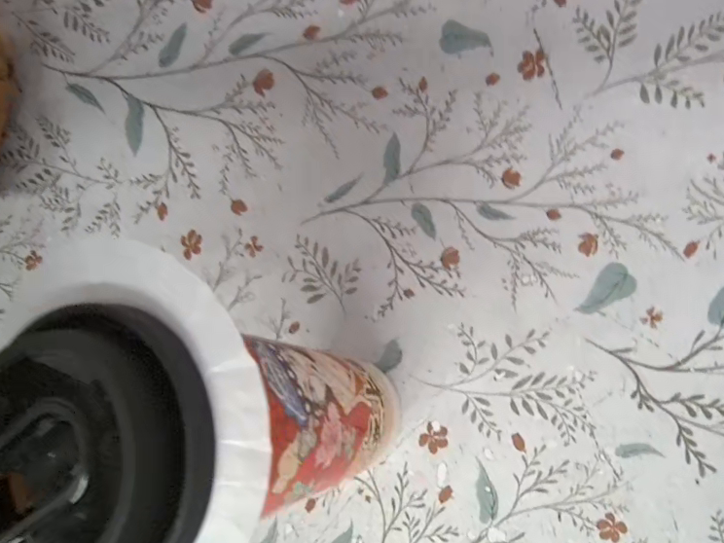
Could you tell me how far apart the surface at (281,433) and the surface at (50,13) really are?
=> 40.7 cm
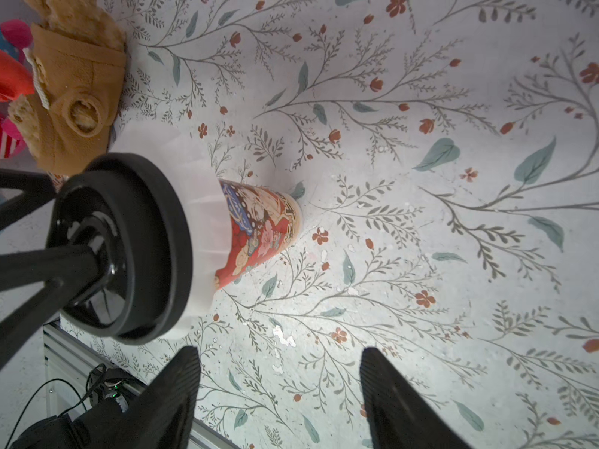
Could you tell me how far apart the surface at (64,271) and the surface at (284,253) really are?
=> 20.1 cm
